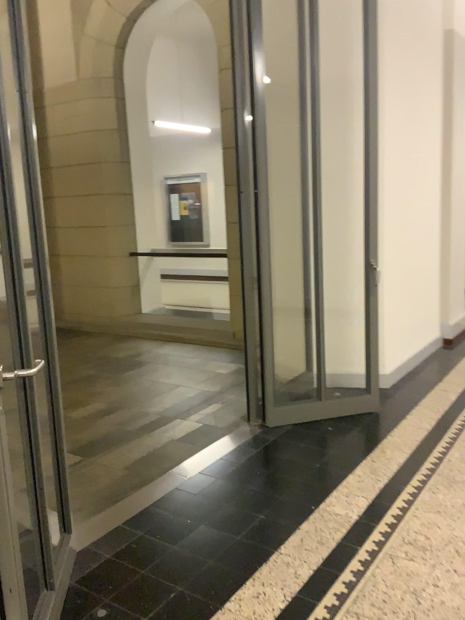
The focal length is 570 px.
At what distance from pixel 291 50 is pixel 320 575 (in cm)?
354

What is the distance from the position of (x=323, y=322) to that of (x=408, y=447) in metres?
1.37

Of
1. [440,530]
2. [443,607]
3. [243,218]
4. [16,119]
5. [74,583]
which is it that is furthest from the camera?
[243,218]

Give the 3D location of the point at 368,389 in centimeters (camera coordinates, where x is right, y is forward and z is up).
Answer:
(101, 421, -58)

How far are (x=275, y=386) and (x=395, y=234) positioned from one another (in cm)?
151

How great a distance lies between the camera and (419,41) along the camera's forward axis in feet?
14.8

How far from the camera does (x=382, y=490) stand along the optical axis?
2.92 metres

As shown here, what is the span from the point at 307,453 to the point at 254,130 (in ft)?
6.44

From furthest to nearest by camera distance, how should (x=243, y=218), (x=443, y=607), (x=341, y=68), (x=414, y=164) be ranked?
(x=414, y=164)
(x=341, y=68)
(x=243, y=218)
(x=443, y=607)

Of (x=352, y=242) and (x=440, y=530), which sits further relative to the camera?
(x=352, y=242)

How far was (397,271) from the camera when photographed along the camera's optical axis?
449 cm

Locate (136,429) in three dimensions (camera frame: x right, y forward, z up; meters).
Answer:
(-0.65, 3.87, -0.80)

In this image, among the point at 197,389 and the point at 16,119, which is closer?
the point at 16,119

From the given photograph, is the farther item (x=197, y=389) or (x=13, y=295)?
(x=197, y=389)

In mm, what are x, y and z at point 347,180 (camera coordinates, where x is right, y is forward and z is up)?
(867, 4252, 975)

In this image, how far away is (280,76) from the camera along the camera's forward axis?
4.26 meters

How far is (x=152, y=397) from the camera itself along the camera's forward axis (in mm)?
4495

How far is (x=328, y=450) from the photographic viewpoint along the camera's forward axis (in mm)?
3410

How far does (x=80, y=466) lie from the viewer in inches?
131

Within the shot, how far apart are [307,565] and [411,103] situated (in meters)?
3.63

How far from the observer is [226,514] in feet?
9.10

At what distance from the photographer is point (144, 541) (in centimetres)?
258

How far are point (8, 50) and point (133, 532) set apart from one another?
2050mm
